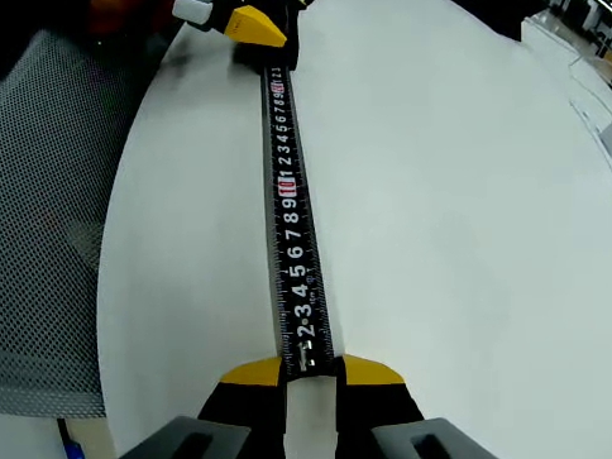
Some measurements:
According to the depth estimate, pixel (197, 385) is 11.8 centimetres from the camera.
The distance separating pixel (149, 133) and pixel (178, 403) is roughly 20.1 centimetres.
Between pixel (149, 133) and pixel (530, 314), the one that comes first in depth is pixel (530, 314).
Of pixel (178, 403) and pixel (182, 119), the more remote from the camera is pixel (182, 119).
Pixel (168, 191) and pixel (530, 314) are 25.8 centimetres apart.
